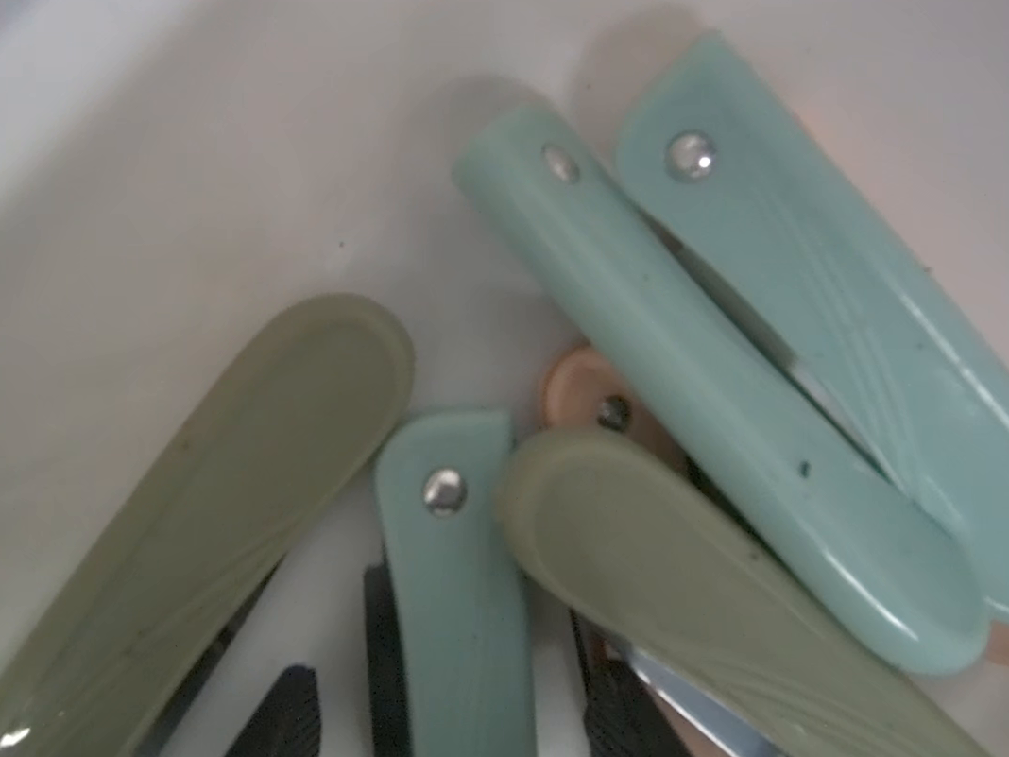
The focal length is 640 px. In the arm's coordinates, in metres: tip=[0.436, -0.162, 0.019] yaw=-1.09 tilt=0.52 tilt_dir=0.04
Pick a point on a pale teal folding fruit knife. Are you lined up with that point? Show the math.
Pale teal folding fruit knife: pixel (899, 471)
Spot straight below the gripper: (430, 689)
Gap right in the picture ≈ 0.060 m
Gap up in the picture ≈ 0.032 m
Picture right, in the arm's axes = (cos(yaw), sin(yaw)) = (cos(-1.09), sin(-1.09)) = (0.462, -0.887)
Picture up, in the arm's axes = (-sin(yaw), cos(yaw)) = (0.887, 0.462)
Move = gap right × picture right + gap up × picture up = 0.060 × (0.462, -0.887) + 0.032 × (0.887, 0.462) = (0.056, -0.038) m
Goal = tip + move = (0.436, -0.162) + (0.056, -0.038) = (0.492, -0.200) m
Length of the move = √(0.056² + (-0.038)²) = 0.068 m
Lined up (within 0.02 m)? 0.068 ≥ 0.02, so no
